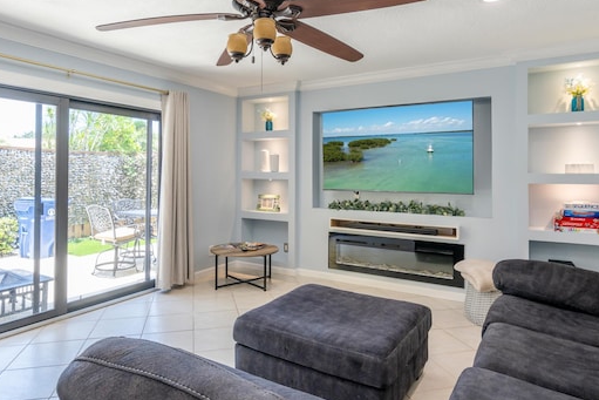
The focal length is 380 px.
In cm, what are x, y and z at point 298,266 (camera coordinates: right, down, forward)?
(-2, 86, 502)

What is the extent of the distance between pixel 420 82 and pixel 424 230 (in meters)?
1.62

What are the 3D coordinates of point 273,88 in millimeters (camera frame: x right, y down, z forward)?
(-345, -1475, 4992)

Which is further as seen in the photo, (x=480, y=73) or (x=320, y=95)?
(x=320, y=95)

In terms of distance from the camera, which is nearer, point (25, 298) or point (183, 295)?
point (25, 298)

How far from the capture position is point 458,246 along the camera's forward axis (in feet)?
13.5

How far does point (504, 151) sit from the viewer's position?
12.7 ft

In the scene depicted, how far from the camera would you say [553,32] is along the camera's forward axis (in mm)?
3172

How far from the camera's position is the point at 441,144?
418 cm

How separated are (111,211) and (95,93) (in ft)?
3.95

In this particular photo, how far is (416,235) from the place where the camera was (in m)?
4.24

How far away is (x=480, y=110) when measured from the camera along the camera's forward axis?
4.08 m

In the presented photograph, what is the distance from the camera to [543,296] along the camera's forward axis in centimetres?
246

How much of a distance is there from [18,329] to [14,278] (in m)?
0.42

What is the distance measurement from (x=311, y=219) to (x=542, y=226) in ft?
8.06

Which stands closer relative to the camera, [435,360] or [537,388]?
[537,388]

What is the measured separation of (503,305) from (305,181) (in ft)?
9.52

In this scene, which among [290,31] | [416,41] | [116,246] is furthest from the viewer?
[116,246]

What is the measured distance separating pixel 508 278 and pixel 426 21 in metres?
1.95

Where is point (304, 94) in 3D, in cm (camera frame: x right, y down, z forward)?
(6, -137, 490)

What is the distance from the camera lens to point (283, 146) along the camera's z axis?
5.31m

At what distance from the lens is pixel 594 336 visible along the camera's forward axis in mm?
2036

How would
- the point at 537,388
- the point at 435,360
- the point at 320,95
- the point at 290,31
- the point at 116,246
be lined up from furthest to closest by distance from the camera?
the point at 320,95 > the point at 116,246 > the point at 435,360 > the point at 290,31 > the point at 537,388
